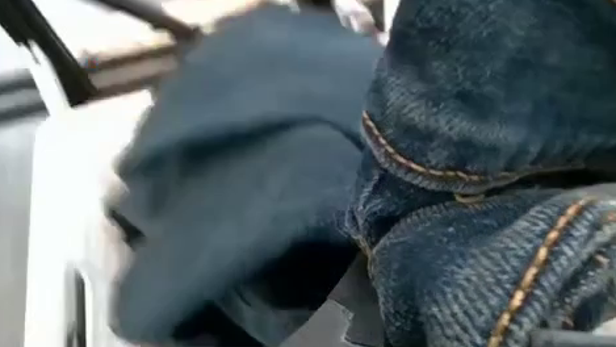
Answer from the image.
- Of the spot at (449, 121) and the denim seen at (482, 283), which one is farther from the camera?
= spot at (449, 121)
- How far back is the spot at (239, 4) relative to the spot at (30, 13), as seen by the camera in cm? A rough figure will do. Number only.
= 15
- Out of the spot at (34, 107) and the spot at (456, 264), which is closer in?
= spot at (456, 264)
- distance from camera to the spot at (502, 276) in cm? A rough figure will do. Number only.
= 6
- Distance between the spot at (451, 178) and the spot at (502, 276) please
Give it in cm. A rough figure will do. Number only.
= 3
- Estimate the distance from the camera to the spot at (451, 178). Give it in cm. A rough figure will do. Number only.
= 9
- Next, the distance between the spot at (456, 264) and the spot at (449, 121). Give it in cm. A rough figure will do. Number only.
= 3
